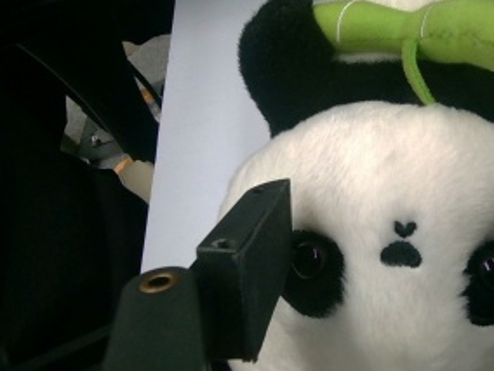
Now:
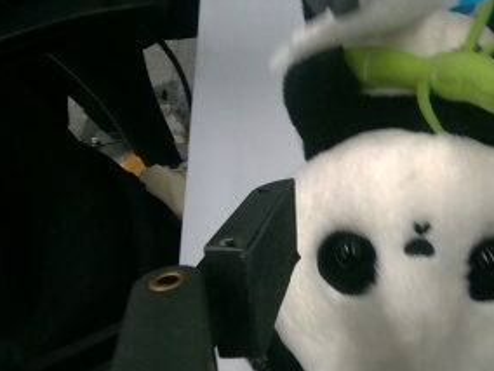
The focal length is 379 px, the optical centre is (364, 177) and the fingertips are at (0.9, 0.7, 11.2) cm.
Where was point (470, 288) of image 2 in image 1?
[468, 308]
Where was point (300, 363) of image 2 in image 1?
out of view
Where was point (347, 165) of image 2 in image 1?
[311, 145]
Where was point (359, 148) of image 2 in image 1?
[326, 124]
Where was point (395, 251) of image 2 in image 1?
[369, 259]
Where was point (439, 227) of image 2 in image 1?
[427, 226]
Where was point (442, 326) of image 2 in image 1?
[430, 361]
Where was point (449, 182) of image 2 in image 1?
[442, 165]
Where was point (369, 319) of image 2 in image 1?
[334, 349]
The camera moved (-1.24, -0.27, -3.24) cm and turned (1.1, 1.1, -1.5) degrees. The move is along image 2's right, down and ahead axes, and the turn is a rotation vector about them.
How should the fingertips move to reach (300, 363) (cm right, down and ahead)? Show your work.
Match in image 1: out of view, so can't triangulate
Depth ≈ 14.6 cm
Right of the camera = (x − centre x) × depth ÷ focal length = (300 − 364) × 14.6 ÷ 379 = -2.5 cm
Down from the camera = (y − centre y) × depth ÷ focal length = (363 − 177) × 14.6 ÷ 379 = 7.2 cm
Offset = (right, down, depth) − fingertips = (-2.5, 7.2, 14.6) − (0.9, 0.7, 11.2) = (-3.4, 6.5, 3.4) cm
Would the fingertips close on that exact spot? no
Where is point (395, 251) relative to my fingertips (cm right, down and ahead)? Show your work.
Match in image 1: (369, 259)
Lens distortion: small
Without the rotation = (369, 259) rotated by (-1.1, -1.1, 1.5) degrees = (359, 267)
Parallax in x = 359 − 395 = -36 px
Pixels from centre = 359 − 364 = -5 px
Depth = (focal length × move right − pixels from centre × move ahead) ÷ parallax = (379 × (-1.24) − (-5) × (-3.24)) ÷ (-36) = (-469.96 − 16.2) ÷ (-36) = -486.16 ÷ (-36) = 13.5 cm
Right of the camera = (x − centre x) × depth ÷ focal length = (395 − 364) × 13.5 ÷ 379 = 1.1 cm
Down from the camera = (y − centre y) × depth ÷ focal length = (251 − 177) × 13.5 ÷ 379 = 2.6 cm
Offset = (right, down, depth) − fingertips = (1.1, 2.6, 13.5) − (0.9, 0.7, 11.2) = (0.2, 1.9, 2.3) cm
Would the fingertips close on that exact spot? no
